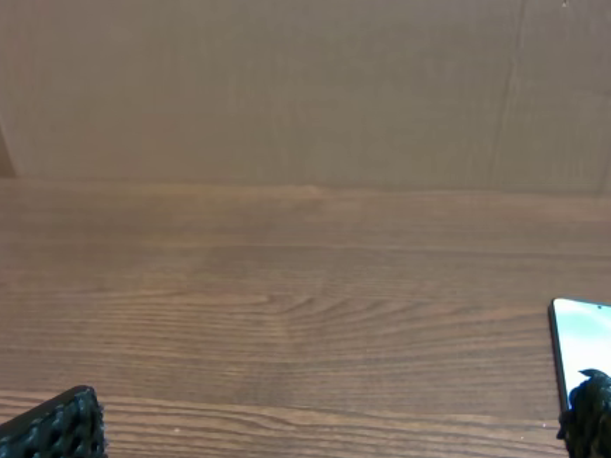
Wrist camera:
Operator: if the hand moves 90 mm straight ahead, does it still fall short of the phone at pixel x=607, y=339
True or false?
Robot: true
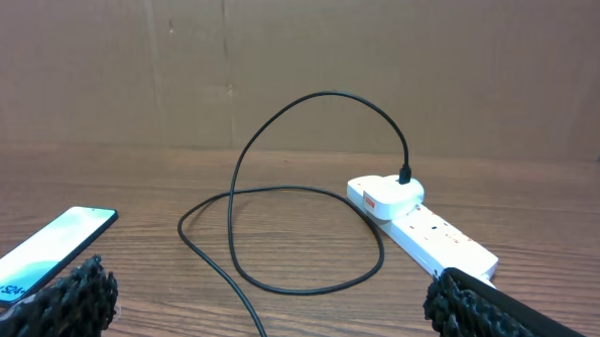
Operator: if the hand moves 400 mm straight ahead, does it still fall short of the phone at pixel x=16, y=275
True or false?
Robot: false
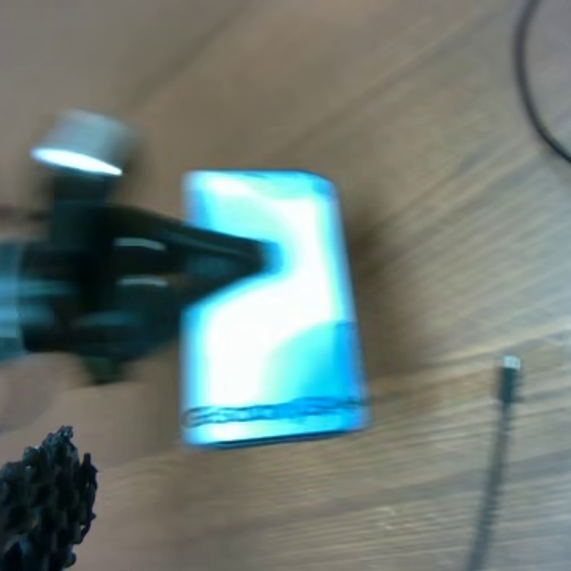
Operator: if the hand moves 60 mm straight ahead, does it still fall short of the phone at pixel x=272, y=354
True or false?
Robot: true
